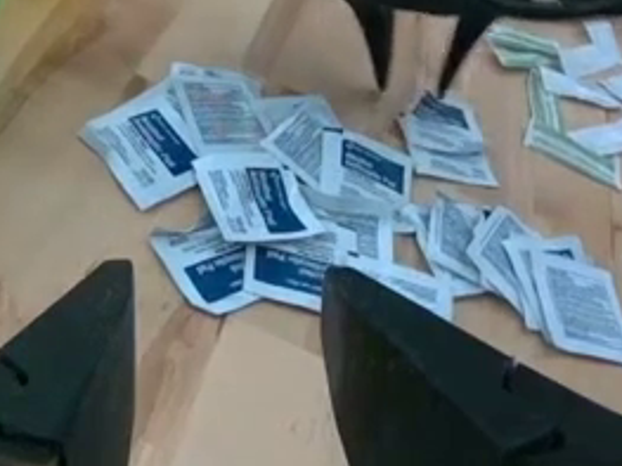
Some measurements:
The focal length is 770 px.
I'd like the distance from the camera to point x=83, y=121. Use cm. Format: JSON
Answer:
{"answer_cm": 34.1}
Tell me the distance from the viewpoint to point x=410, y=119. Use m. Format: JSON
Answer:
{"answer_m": 0.439}
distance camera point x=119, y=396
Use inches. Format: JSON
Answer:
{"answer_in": 3.3}
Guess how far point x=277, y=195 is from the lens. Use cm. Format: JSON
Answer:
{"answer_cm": 35.2}
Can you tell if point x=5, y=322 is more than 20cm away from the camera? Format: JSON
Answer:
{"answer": true}
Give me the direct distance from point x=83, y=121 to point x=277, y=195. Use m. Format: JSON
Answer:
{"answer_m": 0.096}
